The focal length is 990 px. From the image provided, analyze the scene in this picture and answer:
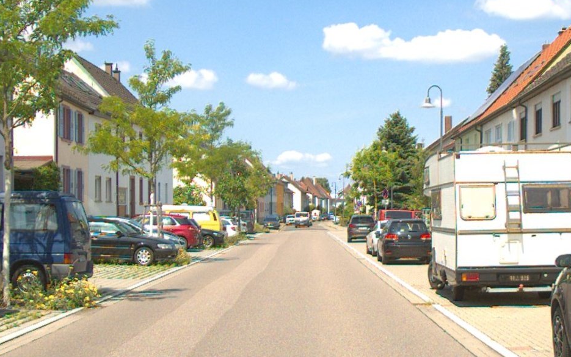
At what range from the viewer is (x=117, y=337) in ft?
42.6

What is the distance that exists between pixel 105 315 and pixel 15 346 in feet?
12.1

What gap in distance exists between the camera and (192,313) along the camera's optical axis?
16.1 metres

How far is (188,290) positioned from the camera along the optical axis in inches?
832

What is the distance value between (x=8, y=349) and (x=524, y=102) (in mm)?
37400

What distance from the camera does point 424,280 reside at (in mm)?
23863

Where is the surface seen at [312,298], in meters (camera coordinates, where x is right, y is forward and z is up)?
(0.52, 18.90, -2.19)

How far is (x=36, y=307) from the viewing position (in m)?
17.0

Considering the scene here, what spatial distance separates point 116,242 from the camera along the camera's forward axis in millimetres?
31466

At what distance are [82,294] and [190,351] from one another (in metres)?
6.64

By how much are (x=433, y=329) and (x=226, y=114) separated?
4133 centimetres

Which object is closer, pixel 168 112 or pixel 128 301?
pixel 128 301

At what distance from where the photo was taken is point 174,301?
61.6ft

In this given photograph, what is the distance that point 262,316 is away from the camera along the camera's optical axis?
15438 millimetres

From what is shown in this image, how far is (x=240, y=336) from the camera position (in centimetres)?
1281

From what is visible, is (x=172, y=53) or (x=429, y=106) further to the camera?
(x=429, y=106)

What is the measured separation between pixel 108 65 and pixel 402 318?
65623 millimetres

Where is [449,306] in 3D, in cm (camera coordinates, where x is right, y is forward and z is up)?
(285, 1696, -211)

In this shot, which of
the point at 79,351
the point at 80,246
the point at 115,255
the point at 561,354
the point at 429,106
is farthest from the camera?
the point at 429,106

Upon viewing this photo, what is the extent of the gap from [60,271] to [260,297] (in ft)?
12.5

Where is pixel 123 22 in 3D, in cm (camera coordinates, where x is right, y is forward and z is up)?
(-308, 1900, 282)

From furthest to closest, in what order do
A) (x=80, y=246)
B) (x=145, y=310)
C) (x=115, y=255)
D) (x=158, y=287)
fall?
(x=115, y=255) > (x=158, y=287) > (x=80, y=246) > (x=145, y=310)

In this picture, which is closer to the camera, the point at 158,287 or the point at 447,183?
the point at 447,183
